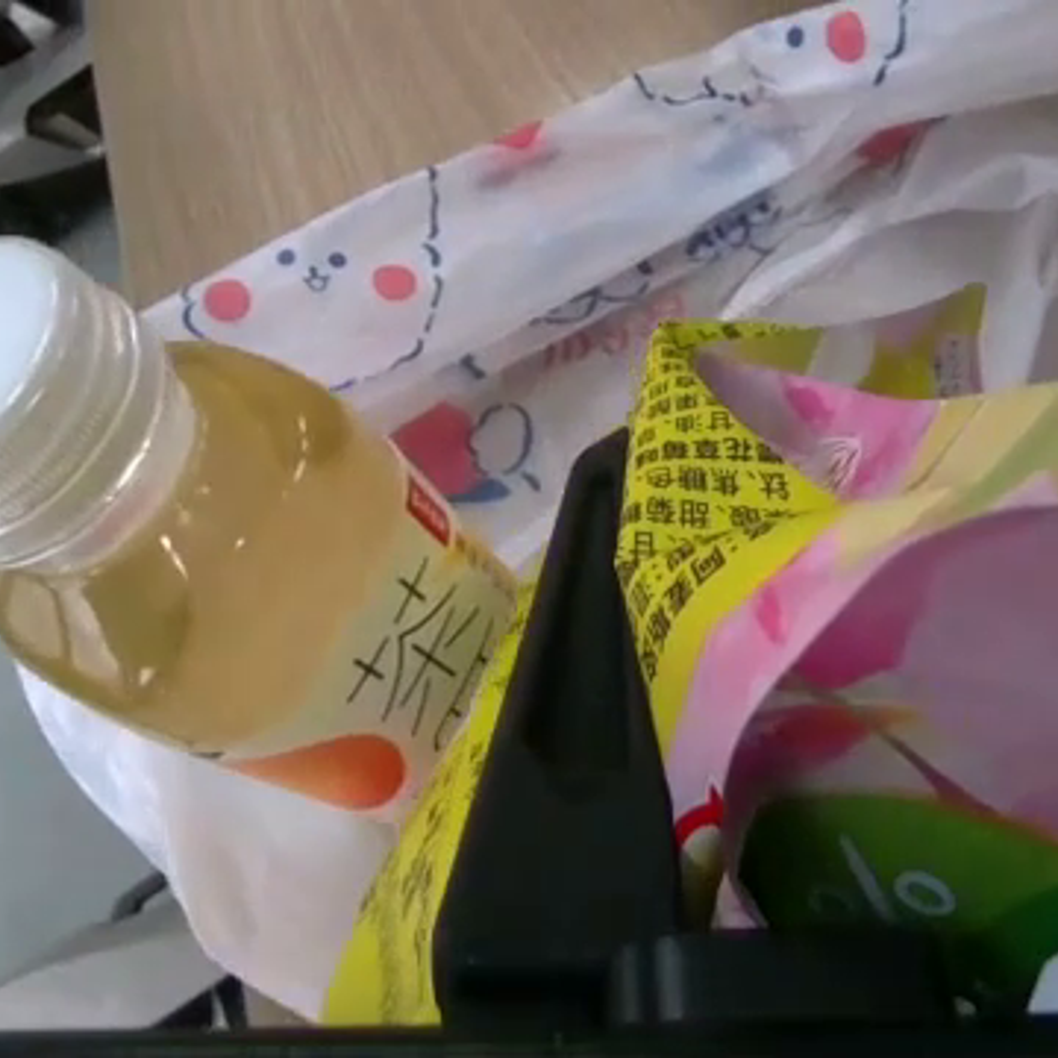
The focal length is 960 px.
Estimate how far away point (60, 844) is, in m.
1.139
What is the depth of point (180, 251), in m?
0.404
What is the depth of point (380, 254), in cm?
27.3
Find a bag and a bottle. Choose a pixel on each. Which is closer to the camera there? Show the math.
Bag: at (1009, 186), depth ≈ 27.5 cm
Bottle: at (245, 589), depth ≈ 14.1 cm
Comparison: 14.1 < 27.5
Closer to the camera: bottle
